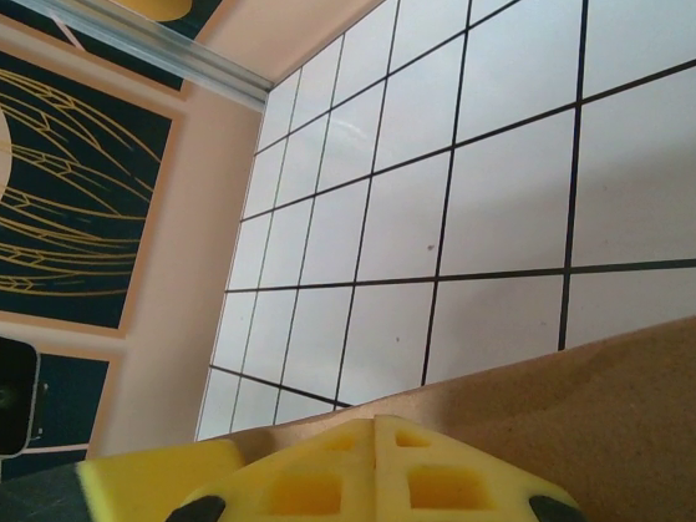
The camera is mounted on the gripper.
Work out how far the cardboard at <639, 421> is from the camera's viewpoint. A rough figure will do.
About 6cm.
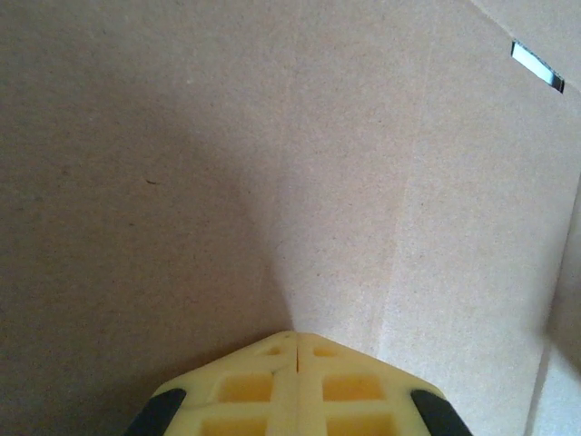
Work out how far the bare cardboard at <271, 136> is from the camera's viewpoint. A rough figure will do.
About 8cm.
